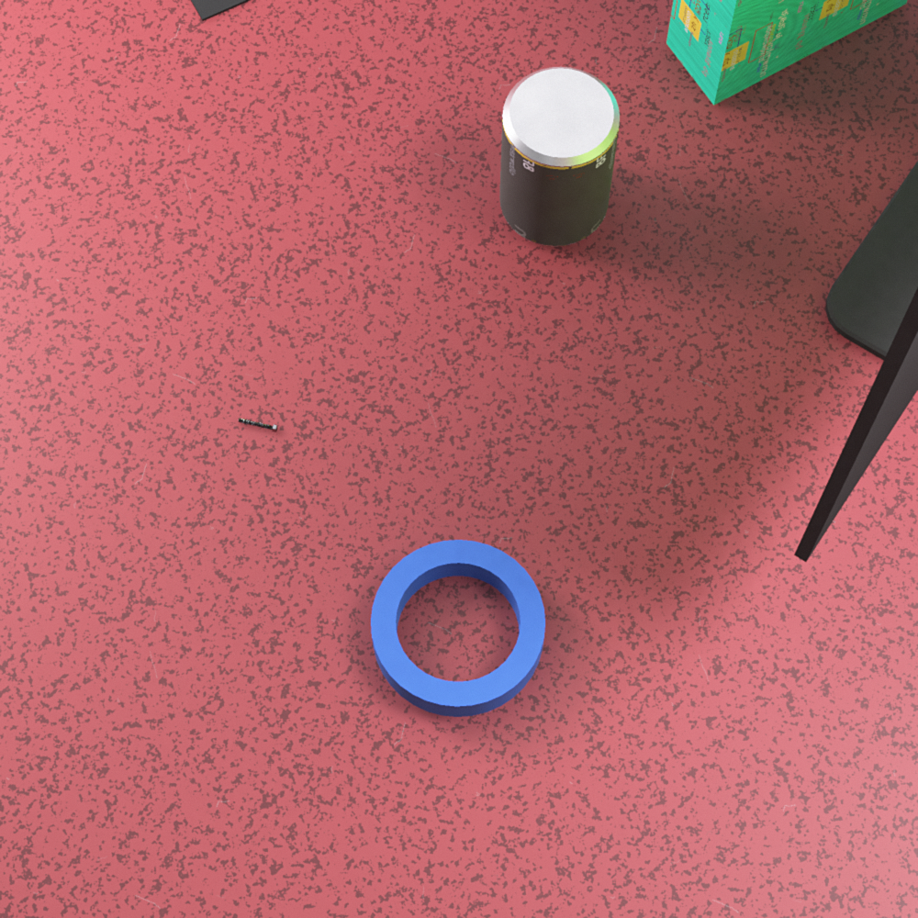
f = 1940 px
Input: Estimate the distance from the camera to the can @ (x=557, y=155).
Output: The z-distance from the camera to the can @ (x=557, y=155) is 1.21 m.
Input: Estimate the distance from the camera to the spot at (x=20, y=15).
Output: From where the picture was taken, the spot at (x=20, y=15) is about 1.38 m away.
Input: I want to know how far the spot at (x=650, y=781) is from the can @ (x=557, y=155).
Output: The real-world distance between the spot at (x=650, y=781) and the can @ (x=557, y=155) is approximately 0.39 m.
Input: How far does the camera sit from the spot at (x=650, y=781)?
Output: Looking through the camera, the spot at (x=650, y=781) is about 1.17 m away.
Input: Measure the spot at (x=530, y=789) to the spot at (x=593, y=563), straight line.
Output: From the spot at (x=530, y=789) to the spot at (x=593, y=563) it is 0.15 m.
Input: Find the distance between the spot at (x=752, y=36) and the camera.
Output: The scene depth at the spot at (x=752, y=36) is 1.29 m.
